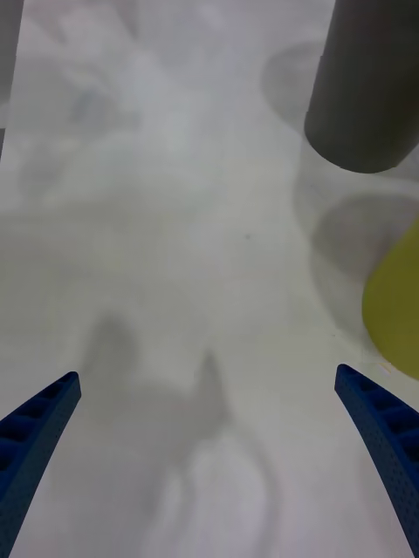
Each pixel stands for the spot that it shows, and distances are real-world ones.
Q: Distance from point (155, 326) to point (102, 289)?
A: 73mm.
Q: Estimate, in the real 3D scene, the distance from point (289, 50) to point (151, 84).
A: 239mm.
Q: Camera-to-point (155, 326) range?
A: 368mm.
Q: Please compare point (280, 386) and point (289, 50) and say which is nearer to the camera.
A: Point (280, 386).
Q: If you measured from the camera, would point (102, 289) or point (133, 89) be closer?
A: Point (102, 289).
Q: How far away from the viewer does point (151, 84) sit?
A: 506mm.
